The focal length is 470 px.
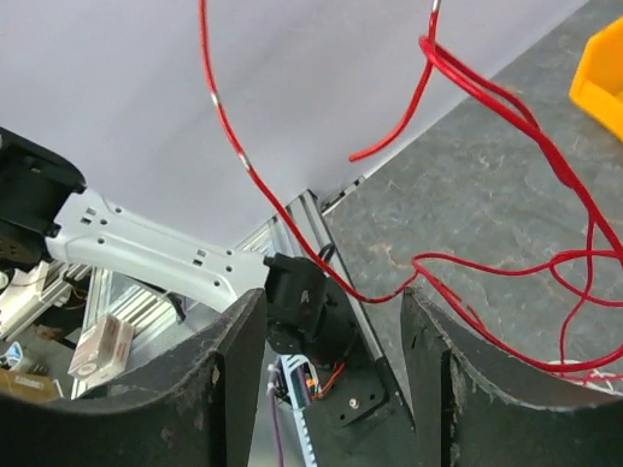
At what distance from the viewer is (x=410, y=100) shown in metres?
0.744

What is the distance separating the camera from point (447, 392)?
8.5cm

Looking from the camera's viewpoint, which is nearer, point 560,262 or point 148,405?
point 148,405

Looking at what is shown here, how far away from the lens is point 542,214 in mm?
488

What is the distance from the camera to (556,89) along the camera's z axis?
0.577m

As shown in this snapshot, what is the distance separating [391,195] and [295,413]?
315mm

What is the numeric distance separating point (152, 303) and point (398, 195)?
51.8cm

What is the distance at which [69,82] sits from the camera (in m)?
0.618

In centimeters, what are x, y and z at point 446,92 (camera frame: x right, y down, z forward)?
(20.7, -21.6, 71.2)

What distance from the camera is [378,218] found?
64.9cm

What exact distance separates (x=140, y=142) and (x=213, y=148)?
102 mm

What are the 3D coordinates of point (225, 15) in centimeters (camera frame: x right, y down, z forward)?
(-10.8, -28.0, 61.2)

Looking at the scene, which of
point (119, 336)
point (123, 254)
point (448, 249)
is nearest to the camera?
point (123, 254)

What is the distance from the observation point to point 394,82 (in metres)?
0.719

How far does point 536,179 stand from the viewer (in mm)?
518

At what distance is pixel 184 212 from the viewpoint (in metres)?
0.769

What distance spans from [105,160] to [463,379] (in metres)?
0.702

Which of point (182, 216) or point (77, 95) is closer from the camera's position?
point (77, 95)

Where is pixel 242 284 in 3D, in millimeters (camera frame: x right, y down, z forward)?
(-64, 48, 449)

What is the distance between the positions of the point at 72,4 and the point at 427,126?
0.482 metres

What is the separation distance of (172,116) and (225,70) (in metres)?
0.099

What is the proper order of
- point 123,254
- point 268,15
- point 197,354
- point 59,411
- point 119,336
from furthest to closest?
point 119,336, point 268,15, point 123,254, point 197,354, point 59,411

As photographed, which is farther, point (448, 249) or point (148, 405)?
point (448, 249)
